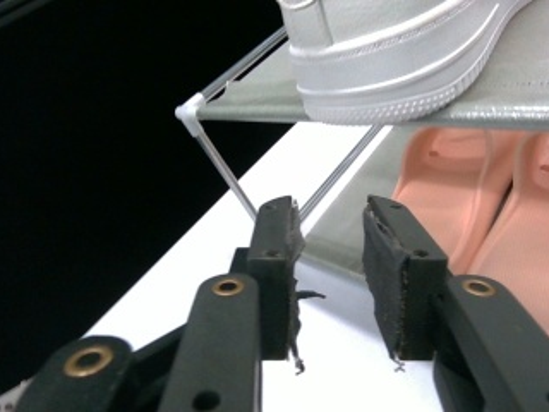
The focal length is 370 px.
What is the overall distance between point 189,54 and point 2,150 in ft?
1.84

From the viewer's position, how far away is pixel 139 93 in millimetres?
1102

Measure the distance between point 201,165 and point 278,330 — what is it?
122.5 cm

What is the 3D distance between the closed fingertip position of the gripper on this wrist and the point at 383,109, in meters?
0.06

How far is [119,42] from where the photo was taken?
1032 millimetres

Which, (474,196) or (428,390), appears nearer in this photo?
(428,390)

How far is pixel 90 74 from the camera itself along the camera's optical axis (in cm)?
101.5

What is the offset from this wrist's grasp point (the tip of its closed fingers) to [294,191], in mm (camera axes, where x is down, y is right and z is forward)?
(-26, 12, 389)

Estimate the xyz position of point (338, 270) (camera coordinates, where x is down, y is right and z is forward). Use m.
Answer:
(0.062, 0.063, 0.359)

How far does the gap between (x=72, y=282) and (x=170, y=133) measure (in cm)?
52.9

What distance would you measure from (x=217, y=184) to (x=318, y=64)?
3.884ft

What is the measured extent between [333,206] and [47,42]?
2.941 ft

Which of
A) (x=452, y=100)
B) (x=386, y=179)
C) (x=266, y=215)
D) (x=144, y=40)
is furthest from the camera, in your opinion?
(x=144, y=40)

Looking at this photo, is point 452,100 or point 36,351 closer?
point 452,100

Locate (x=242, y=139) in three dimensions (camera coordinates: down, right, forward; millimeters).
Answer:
(-202, -94, 1149)

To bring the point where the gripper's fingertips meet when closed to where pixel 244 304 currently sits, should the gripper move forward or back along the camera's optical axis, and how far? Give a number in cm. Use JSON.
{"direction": "back", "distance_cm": 4.5}

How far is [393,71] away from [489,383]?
0.378 ft

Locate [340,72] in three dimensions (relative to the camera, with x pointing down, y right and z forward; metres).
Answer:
(-0.053, 0.026, 0.146)

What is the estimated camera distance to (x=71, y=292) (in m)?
1.14

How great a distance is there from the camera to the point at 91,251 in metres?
1.14

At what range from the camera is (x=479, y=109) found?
0.469 feet

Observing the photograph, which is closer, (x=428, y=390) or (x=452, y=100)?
(x=452, y=100)

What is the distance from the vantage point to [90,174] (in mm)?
1088

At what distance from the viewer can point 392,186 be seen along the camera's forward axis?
41.3cm

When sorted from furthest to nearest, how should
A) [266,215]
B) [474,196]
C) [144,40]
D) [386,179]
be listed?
[144,40] → [386,179] → [474,196] → [266,215]

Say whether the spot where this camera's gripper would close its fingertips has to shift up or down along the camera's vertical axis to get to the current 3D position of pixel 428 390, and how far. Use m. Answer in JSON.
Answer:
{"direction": "down", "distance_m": 0.122}

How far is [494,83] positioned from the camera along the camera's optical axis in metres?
0.15
